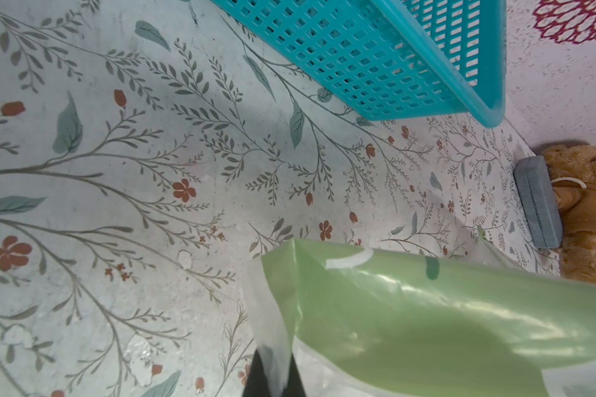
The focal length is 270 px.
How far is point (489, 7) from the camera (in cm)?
24.5
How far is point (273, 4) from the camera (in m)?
0.18
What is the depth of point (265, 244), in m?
0.21
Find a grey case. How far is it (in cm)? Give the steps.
Position in the image: (532, 178)
Opposite edges: (526, 158), (552, 248)
Size in the image = sqrt((552 - 526)**2 + (248 - 158)**2) = 94 px
Real size ~ 16.2 cm
Depth = focal length * real size / size in the image = 270 * 16.2 / 94 = 46.5 cm
